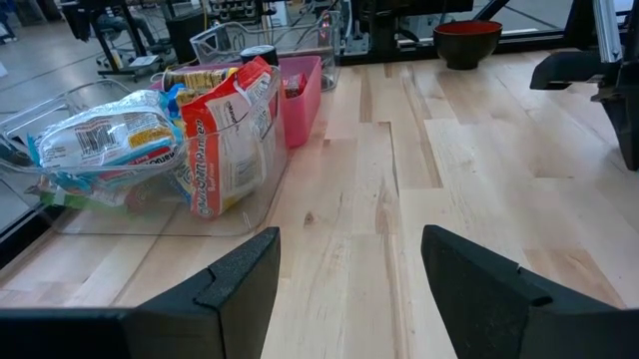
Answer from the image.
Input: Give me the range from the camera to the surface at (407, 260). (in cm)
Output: I'd say 24.9 centimeters.
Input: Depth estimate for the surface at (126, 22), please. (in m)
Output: The camera is 3.035 meters from the surface at (126, 22).
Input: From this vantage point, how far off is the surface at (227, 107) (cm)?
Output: The depth is 25.0 centimeters.
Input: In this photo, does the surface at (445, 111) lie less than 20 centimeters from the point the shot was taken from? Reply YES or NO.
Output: NO
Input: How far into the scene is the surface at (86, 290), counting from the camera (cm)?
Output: 26.1 centimeters.
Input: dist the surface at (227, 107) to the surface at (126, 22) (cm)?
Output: Around 361.9 centimeters.
